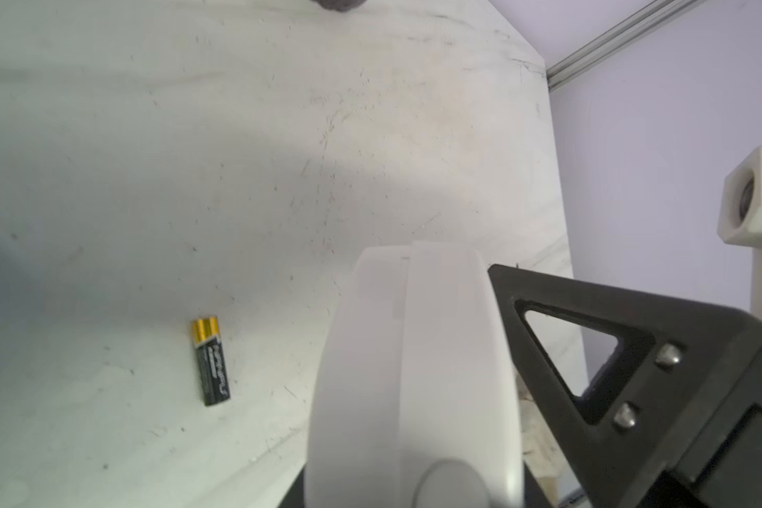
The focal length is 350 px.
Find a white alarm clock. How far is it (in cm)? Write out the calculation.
Location: (427, 436)
Opposite edges: (312, 407), (518, 407)
Size in pixels = 518 - 312 = 206 px
Physical size ≈ 3.8 cm
Distance = focal length * physical size / size in pixels = 350 * 3.8 / 206 = 6.5 cm
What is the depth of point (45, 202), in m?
0.182
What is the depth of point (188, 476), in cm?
20.0
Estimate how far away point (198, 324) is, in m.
0.209
